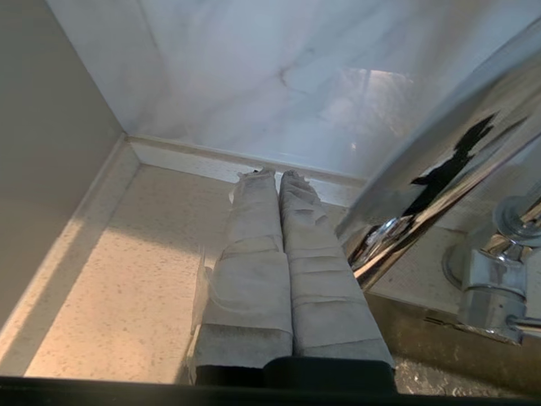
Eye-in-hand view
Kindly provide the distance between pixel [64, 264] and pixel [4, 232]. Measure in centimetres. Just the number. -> 8.2
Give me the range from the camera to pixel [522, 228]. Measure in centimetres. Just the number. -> 30.6
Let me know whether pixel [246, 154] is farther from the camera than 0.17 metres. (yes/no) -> Yes.
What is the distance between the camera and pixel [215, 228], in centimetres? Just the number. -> 43.1
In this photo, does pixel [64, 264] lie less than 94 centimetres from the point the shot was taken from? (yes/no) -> Yes.
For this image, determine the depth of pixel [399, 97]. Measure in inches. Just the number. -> 11.7
